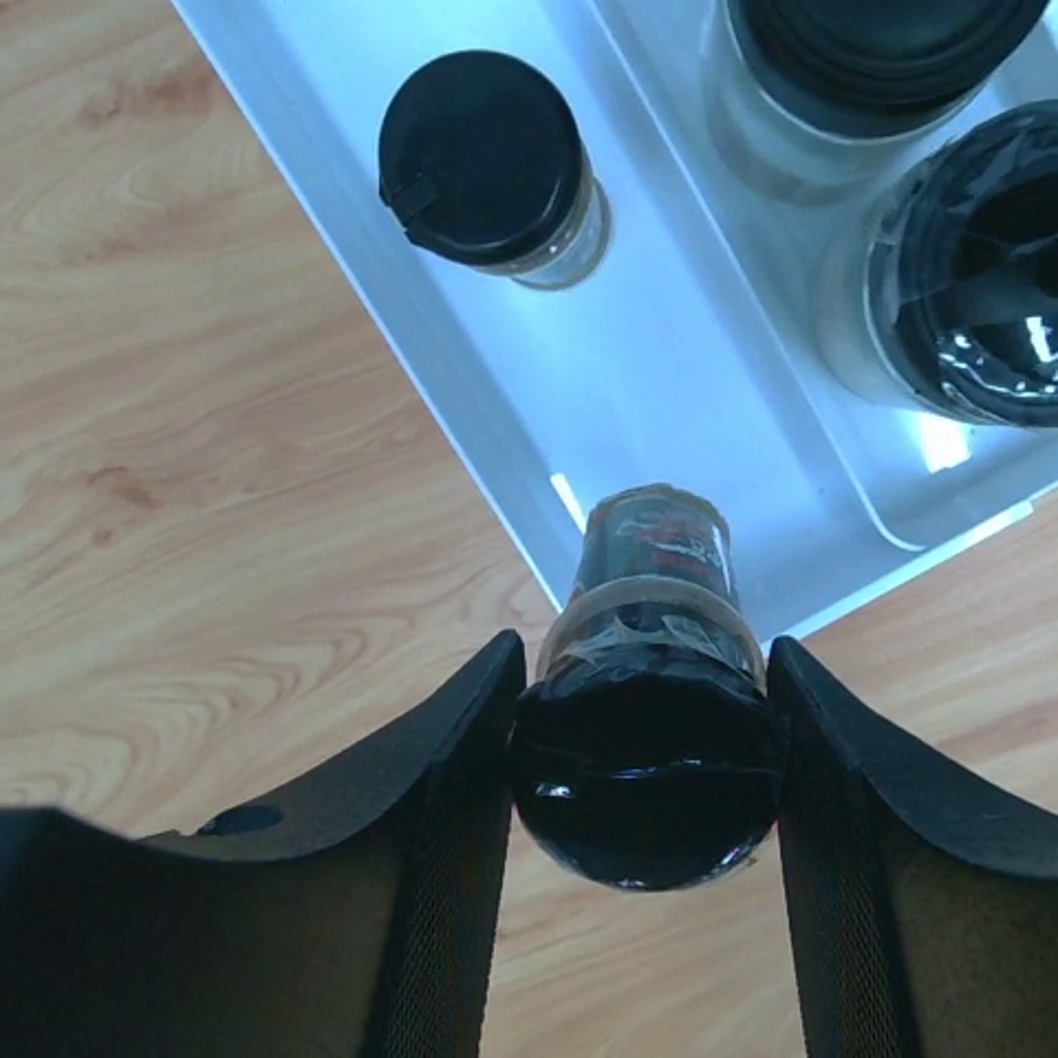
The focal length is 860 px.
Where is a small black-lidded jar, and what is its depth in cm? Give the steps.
Location: (490, 186)
Opposite edges: (467, 266), (533, 69)
Size in the image = sqrt((533 - 467)**2 + (266 - 69)**2) = 208 px
Real size ~ 4.0 cm
Depth = focal length * real size / size in the image = 860 * 4.0 / 208 = 16.5 cm
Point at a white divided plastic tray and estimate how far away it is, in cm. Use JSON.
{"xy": [671, 369], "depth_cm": 27.9}
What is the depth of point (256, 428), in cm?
29.0
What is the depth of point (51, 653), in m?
0.310
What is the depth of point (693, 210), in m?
0.268
